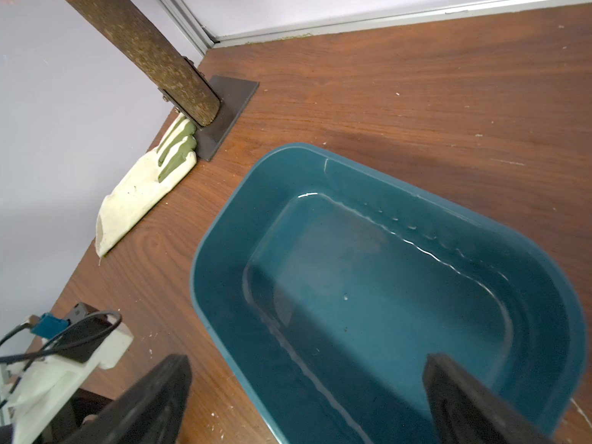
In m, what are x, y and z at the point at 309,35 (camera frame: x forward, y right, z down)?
(0.420, 0.022, -0.284)

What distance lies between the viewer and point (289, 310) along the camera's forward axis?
245 millimetres

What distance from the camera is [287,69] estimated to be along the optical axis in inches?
16.22

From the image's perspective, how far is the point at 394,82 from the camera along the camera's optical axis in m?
0.300

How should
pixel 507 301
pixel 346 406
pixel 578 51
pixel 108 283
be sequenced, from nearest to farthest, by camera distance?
1. pixel 507 301
2. pixel 346 406
3. pixel 578 51
4. pixel 108 283

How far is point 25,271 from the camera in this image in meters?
0.467

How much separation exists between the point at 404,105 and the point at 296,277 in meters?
0.207

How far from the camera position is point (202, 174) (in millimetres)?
410

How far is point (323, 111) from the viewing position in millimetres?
337

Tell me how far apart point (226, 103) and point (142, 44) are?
14.3 cm

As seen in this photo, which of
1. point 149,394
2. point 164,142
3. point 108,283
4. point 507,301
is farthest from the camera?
point 164,142

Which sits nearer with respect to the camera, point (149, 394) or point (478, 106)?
point (149, 394)

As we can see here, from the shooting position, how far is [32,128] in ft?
1.449

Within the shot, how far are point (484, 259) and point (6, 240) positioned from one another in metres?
0.683

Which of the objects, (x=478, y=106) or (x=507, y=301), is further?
(x=478, y=106)

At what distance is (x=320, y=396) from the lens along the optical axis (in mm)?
204

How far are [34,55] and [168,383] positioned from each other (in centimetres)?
60.9

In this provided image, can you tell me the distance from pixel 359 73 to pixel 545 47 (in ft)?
0.587

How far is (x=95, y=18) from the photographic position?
11.75 inches

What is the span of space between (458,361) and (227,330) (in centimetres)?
16.9

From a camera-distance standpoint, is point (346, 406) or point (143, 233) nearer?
point (346, 406)

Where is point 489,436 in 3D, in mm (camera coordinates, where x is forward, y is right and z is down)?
(63, 48, 49)

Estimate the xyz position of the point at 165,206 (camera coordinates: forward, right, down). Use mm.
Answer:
(426, -217, -24)
